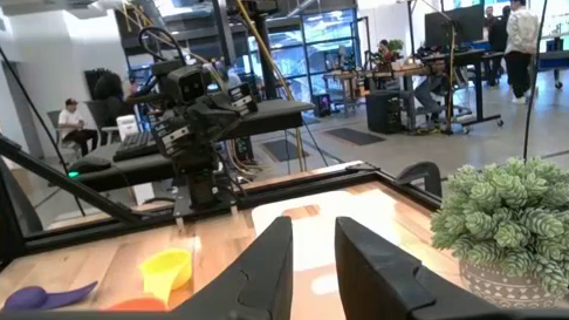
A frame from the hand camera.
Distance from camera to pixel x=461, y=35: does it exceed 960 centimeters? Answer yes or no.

No.

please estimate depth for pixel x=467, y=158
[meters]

Around 3.624 meters.

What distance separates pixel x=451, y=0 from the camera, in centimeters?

Around 525.3 centimeters.

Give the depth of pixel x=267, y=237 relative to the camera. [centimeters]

Around 9.0 centimeters.

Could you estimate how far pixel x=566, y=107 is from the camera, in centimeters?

Around 487.6 centimeters.

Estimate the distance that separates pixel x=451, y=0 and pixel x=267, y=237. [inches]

Around 239.1 inches.

